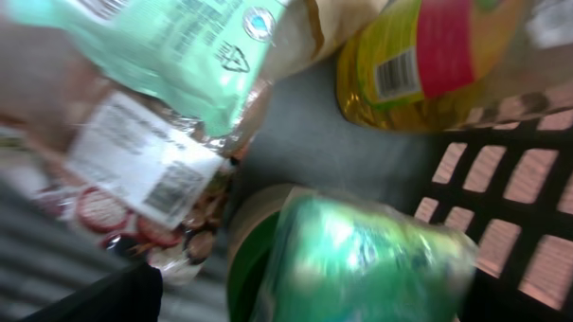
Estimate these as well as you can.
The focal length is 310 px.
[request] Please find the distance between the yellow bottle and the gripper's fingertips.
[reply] 8.6 cm
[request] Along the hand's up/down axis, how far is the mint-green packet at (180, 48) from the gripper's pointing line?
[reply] 6.4 cm up
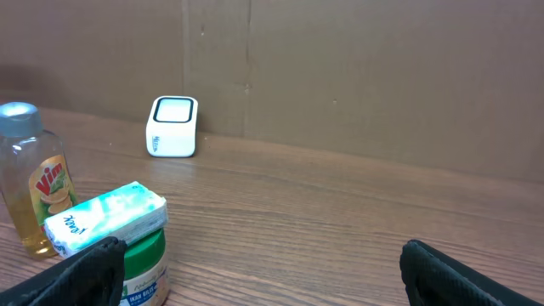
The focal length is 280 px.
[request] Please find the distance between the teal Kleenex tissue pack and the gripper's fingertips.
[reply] 16.8 cm
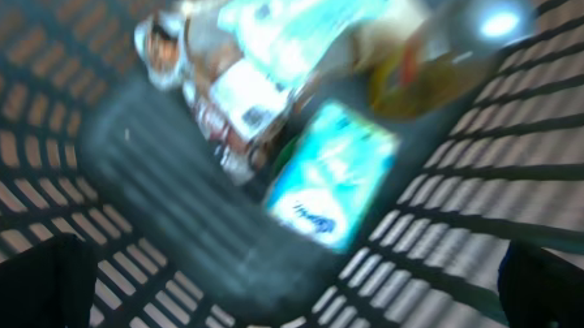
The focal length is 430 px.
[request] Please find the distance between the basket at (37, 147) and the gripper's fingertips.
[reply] 24.2 cm
